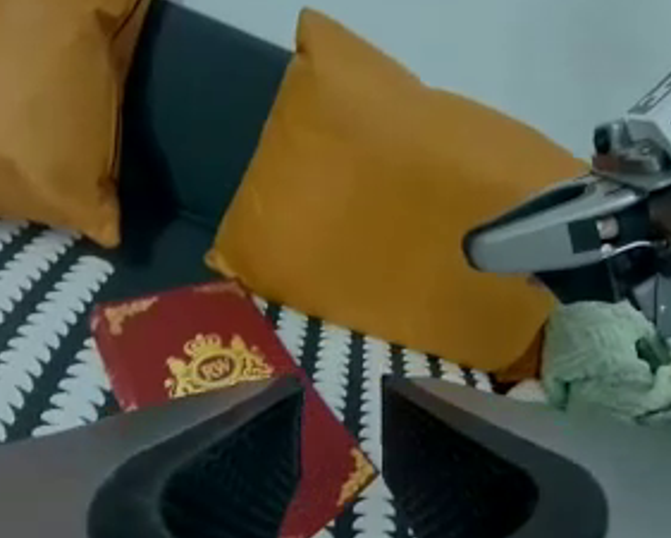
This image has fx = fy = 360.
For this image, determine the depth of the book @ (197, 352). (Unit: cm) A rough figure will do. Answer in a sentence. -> From the lens, the book @ (197, 352) is about 35 cm away.
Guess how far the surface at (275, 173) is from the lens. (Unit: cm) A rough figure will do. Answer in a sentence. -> Seen from the camera, the surface at (275, 173) lies at a depth of 42 cm.
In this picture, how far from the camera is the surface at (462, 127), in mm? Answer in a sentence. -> The surface at (462, 127) sits 402 mm from the camera.
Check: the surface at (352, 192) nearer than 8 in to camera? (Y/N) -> N.
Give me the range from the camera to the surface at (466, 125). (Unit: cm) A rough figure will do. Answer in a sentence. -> The surface at (466, 125) sits 40 cm from the camera.
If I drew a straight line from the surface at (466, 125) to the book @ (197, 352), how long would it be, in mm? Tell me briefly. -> Straight-line distance, the surface at (466, 125) to the book @ (197, 352): 400 mm.
